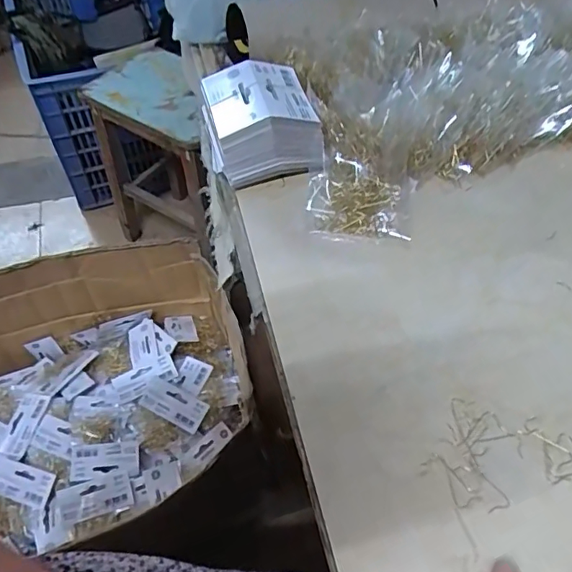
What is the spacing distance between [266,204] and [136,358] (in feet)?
1.593

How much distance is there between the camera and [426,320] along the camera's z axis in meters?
0.409

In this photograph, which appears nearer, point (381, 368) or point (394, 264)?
point (381, 368)

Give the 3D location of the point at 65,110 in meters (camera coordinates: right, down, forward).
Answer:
(-0.563, -0.447, 1.306)

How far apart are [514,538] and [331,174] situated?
0.316 meters

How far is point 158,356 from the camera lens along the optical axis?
855 millimetres

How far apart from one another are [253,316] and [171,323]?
53.4 cm

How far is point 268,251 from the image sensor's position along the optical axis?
456 mm

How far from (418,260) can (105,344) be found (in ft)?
2.127

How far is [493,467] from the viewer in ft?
1.110

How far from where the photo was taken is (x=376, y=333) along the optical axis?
0.398m

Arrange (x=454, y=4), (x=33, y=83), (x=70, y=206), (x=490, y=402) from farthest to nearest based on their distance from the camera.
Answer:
1. (x=70, y=206)
2. (x=33, y=83)
3. (x=454, y=4)
4. (x=490, y=402)

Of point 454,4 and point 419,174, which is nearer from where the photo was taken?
point 419,174

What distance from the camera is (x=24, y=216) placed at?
1.511 m

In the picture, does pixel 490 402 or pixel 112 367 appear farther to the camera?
pixel 112 367

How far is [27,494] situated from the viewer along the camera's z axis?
2.471 ft

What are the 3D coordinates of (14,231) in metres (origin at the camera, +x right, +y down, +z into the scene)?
(-0.802, -0.160, 1.511)

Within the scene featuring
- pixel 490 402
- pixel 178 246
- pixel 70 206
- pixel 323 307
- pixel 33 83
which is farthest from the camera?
pixel 70 206

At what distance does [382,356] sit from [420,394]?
0.039 metres

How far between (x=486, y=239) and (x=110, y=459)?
2.026 ft

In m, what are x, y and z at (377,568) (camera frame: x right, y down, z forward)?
(0.054, 0.167, 0.302)

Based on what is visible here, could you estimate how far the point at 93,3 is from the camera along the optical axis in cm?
171.1

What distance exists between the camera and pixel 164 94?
109.1cm
